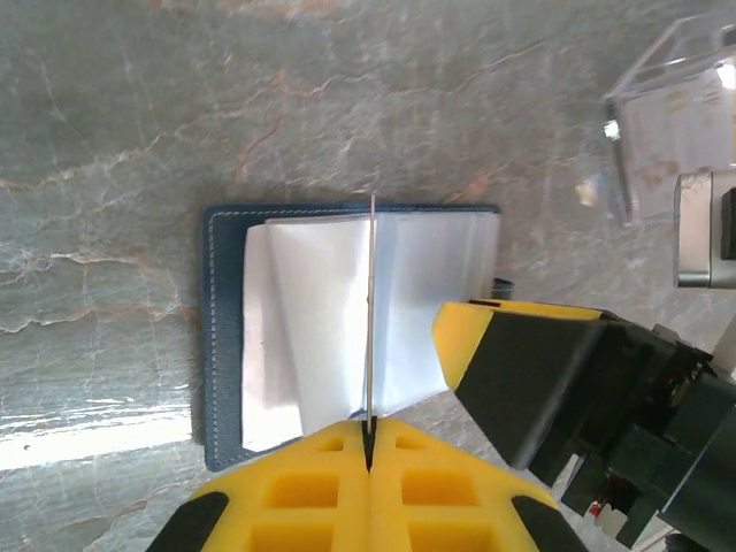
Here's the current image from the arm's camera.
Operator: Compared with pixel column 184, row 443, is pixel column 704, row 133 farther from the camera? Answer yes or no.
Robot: Yes.
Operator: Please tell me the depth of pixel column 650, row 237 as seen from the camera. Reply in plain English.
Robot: About 0.362 m.
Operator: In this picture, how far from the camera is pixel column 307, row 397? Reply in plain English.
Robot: The depth is 0.192 m.
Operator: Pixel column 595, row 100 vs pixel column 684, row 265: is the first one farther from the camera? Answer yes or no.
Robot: Yes.
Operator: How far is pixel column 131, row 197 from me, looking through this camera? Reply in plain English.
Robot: It's 0.146 m away.
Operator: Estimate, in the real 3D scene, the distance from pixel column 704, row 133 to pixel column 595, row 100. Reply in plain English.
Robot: 0.073 m or so.
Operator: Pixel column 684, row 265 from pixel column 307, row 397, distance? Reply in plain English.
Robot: Close to 0.150 m.
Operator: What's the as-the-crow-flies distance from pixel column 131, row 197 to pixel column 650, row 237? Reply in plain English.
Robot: approx 0.376 m
